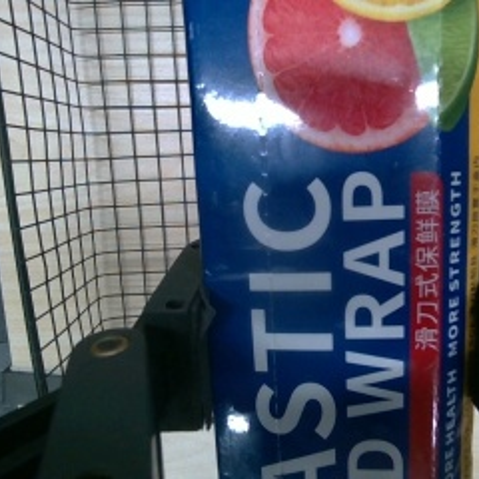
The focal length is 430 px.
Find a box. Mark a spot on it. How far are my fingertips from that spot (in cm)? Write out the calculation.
Where the fingertips would meet: pixel (328, 268), depth ≈ 11.4 cm
Box: pixel (336, 250), depth ≈ 7.2 cm
Forward = object depth − fingertip depth = 7.2 − 11.4 = -4.2 cm
Right of the fingertips ≈ -0.2 cm
Down from the fingertips ≈ -0.6 cm
Total distance = √(forward² + right² + down²) = √((-4.2)² + (-0.2)² + (-0.6)²) = 4.2 cm
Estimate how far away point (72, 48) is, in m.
0.220
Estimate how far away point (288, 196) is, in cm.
7.1
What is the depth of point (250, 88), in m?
0.069
